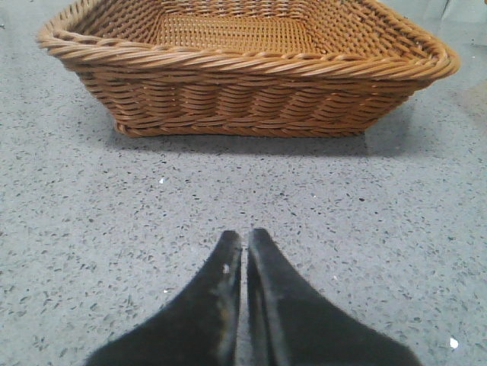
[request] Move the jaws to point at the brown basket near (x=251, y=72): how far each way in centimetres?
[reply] Roughly 0.6 centimetres to the right and 4.9 centimetres up.
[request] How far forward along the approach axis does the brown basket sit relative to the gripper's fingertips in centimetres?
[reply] The brown basket is 10.3 centimetres ahead.
